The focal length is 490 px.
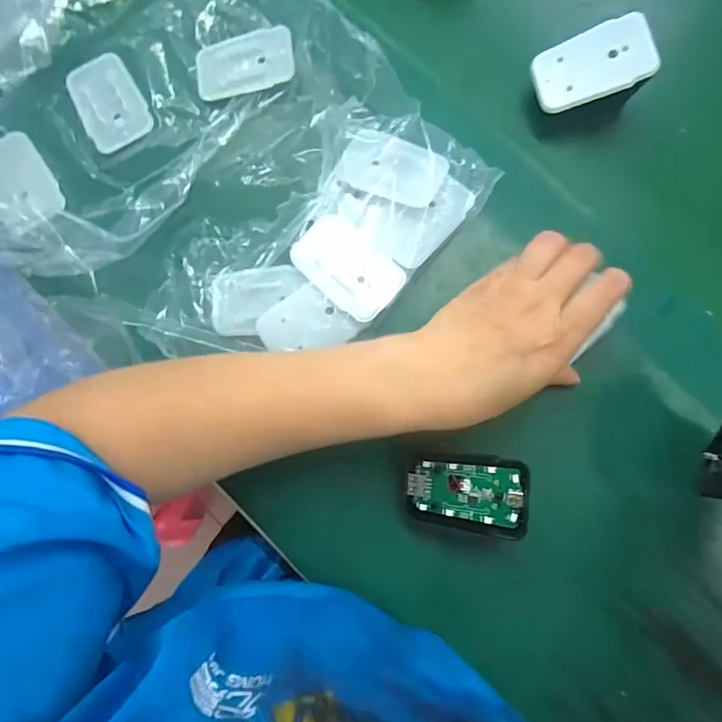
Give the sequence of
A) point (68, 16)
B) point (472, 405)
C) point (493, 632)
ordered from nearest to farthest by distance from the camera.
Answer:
1. point (472, 405)
2. point (493, 632)
3. point (68, 16)

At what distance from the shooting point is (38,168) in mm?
345

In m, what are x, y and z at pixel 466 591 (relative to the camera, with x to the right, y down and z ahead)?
(0.067, 0.145, 0.310)

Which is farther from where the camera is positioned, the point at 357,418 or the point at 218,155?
the point at 218,155

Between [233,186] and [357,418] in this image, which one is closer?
[357,418]

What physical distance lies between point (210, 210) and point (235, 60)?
10.9 cm

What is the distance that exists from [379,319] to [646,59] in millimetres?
226

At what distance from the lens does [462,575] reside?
0.313 metres

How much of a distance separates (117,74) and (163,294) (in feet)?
0.560

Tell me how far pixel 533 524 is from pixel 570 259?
169 millimetres

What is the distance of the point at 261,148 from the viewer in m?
0.333

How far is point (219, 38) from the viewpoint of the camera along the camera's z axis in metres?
0.351

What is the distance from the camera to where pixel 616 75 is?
1.004 ft

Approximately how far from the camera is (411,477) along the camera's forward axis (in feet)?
0.970

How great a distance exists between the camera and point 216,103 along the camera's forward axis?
0.343m

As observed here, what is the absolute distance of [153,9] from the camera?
0.355 meters

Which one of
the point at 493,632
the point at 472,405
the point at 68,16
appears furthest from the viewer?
the point at 68,16

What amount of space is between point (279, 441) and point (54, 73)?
30.7 cm

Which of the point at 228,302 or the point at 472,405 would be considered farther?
the point at 228,302

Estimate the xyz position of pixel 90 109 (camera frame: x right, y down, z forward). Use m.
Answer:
(-0.190, -0.176, 0.346)

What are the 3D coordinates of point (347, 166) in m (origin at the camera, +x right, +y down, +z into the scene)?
(-0.009, -0.130, 0.328)

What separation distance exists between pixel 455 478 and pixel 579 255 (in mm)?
143

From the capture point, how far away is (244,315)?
1.053ft
